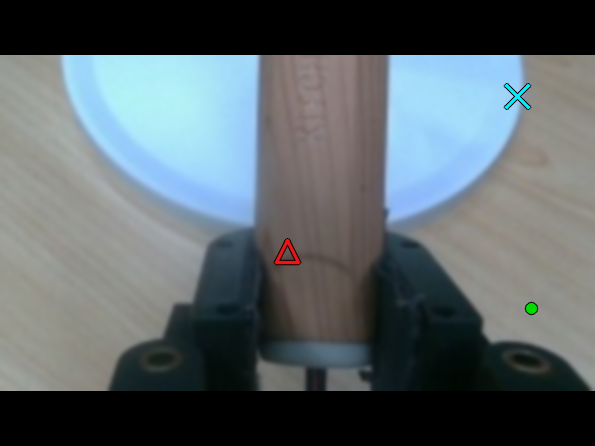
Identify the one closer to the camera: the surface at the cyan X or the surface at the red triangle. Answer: The surface at the red triangle is nearer the lens.
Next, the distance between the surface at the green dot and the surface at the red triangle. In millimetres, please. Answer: Straight line: 144 mm.
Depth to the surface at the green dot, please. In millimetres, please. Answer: 205 mm from the camera.
